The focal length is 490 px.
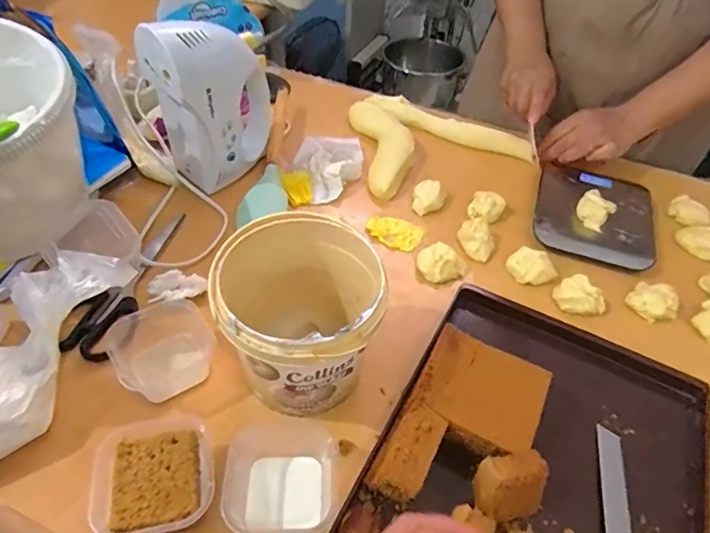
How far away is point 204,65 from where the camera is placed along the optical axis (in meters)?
0.501

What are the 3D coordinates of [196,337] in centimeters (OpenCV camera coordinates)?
(-15.0, 6.7, 45.9)

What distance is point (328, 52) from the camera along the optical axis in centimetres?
185.9

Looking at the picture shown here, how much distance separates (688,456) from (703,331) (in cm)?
15.0

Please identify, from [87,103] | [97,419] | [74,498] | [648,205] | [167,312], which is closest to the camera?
[74,498]

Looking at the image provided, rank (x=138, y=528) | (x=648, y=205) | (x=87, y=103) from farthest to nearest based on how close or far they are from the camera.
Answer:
1. (x=648, y=205)
2. (x=87, y=103)
3. (x=138, y=528)

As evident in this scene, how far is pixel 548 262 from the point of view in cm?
53.9

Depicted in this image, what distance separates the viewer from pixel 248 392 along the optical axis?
0.434 meters

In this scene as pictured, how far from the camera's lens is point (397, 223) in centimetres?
59.5

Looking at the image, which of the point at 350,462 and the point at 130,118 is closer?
the point at 350,462

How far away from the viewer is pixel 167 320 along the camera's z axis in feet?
1.509

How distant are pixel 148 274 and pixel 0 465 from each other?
21.0 cm

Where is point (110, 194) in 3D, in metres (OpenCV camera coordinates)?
(-0.302, -0.089, 0.599)

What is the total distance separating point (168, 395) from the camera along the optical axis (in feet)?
1.378

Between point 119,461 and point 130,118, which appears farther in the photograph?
point 130,118

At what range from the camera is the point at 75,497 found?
0.350 m

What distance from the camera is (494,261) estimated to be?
1.846 feet

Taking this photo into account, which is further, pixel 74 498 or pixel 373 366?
pixel 373 366

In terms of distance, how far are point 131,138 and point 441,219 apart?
1.391ft

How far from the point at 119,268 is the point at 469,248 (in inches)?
14.36

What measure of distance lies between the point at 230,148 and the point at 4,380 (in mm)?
337

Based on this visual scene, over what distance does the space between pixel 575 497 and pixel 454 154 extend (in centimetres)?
48.4

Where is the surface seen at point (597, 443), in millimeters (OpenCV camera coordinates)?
(205, 150, 411)
